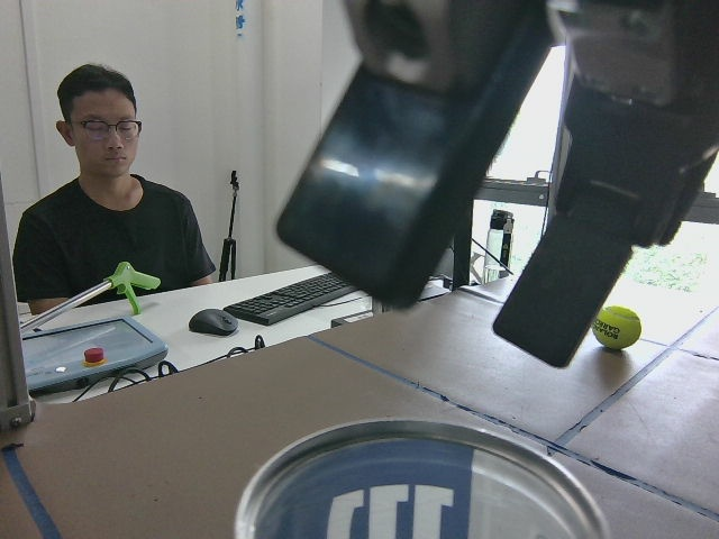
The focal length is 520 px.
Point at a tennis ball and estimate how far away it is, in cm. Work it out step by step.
Position in the image: (618, 325)
Edge pixels: (616, 305), (616, 348)
Apparent size = 348 - 305 = 43 px
Real size ≈ 6.3 cm
Depth = focal length * real size / apparent size = 520 * 6.3 / 43 = 76.2 cm
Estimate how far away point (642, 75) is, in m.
0.133
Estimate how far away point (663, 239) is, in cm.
17.0
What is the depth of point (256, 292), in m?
1.317
